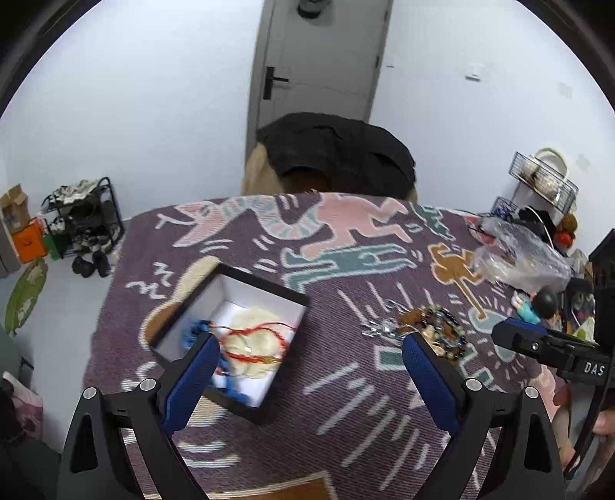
Input: whats closer to the camera point (186, 382) or point (152, 304)
Output: point (186, 382)
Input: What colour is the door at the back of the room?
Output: Light grey
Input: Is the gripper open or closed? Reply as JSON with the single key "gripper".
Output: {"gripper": "open"}
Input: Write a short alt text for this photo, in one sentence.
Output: A gripper faces a table with a patterned cloth, an open box of cords and a pile of jewellery-like items.
Input: Depth reading at the patterned purple cloth at (346, 385) (centimetres)? Leave out the unit.
Output: 21.5
Input: Is the black jacket at (338, 154) or point (441, 364) the nearer one?
Output: point (441, 364)
Input: What's the camera depth reading for point (253, 285) (centimetres)? Leave out the unit.
Output: 23.5
